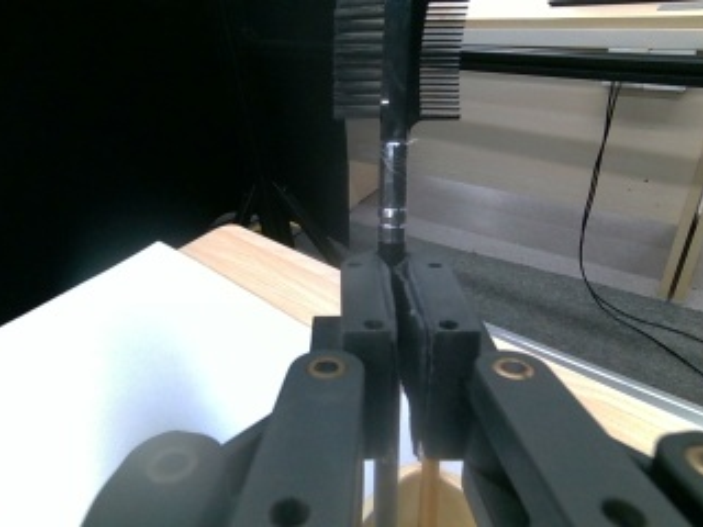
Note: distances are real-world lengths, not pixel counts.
> What's the distance between point (484, 185) and point (695, 260)?
Straight line: 23.4 inches.
> What's the distance between point (671, 121) and point (291, 205)?
Straight line: 41.1 inches.
> What's the distance between point (91, 396) and point (662, 110)?
Straight line: 49.8 inches.
> How far is point (695, 260) from me, looking through this camera?
Point (695, 260) sits about 49.1 inches away.
> Work out whether point (662, 36) or point (291, 205) is the more distant one.
Point (291, 205) is deeper.
> Say the depth of point (662, 110).
Roughly 43.4 inches from the viewpoint.
> Is point (671, 121) or is point (91, 396) the farther one from the camera?
Point (671, 121), I'd say.
